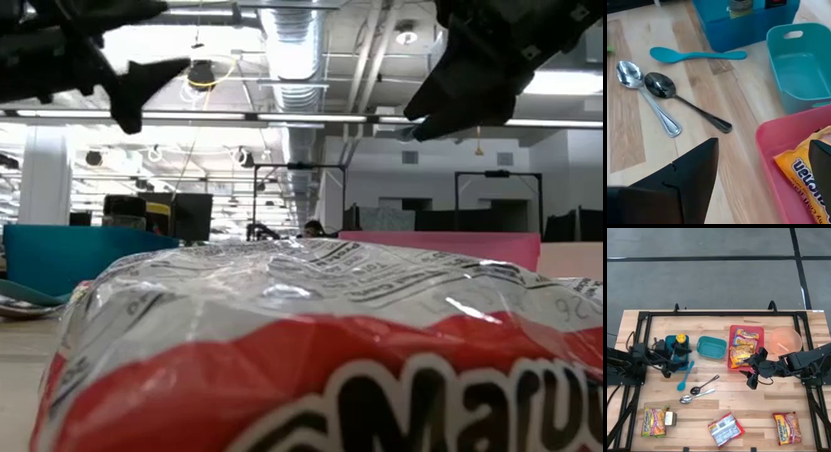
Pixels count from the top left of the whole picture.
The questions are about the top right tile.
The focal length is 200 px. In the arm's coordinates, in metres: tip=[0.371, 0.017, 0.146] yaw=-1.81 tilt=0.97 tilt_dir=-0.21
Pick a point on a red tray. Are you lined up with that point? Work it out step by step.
Red tray: pixel (808, 125)
Spot straight below the gripper: (759, 205)
Offset right in the image ≈ 0.062 m
Offset up in the image ≈ 0.086 m
Image right, in the arm's axes = (cos(yaw), sin(yaw)) = (cos(-1.81), sin(-1.81)) = (-0.237, -0.972)
Image up, in the arm's axes = (-sin(yaw), cos(yaw)) = (0.972, -0.237)
Move = offset right × image right + offset up × image up = 0.062 × (-0.237, -0.972) + 0.086 × (0.972, -0.237) = (0.069, -0.081) m
New position = tip + move = (0.371, 0.017) + (0.069, -0.081) = (0.440, -0.064) m
Distance to move = √(0.069² + (-0.081)²) = 0.106 m
Lined up (within 0.02 m)? 0.106 ≥ 0.02, so no
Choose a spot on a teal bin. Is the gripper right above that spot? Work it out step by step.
Teal bin: pixel (811, 65)
Spot straight below the gripper: (759, 205)
Offset right in the image ≈ 0.099 m
Offset up in the image ≈ 0.230 m
Image right, in the arm's axes = (cos(yaw), sin(yaw)) = (cos(-1.81), sin(-1.81)) = (-0.237, -0.972)
Image up, in the arm's axes = (-sin(yaw), cos(yaw)) = (0.972, -0.237)
Move = offset right × image right + offset up × image up = 0.099 × (-0.237, -0.972) + 0.230 × (0.972, -0.237) = (0.200, -0.151) m
New position = tip + move = (0.371, 0.017) + (0.200, -0.151) = (0.571, -0.134) m
Distance to move = √(0.200² + (-0.151)²) = 0.251 m
Lined up (within 0.02 m)? 0.251 ≥ 0.02, so no
